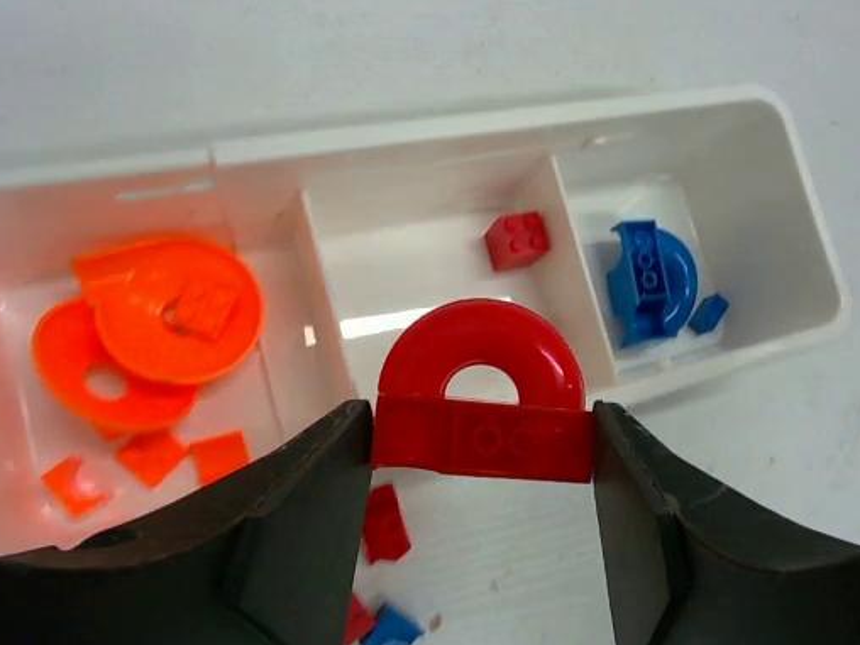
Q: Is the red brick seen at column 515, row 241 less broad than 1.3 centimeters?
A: No
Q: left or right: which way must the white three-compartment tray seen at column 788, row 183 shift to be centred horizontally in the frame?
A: left
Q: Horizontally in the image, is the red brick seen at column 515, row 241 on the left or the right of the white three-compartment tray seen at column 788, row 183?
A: left
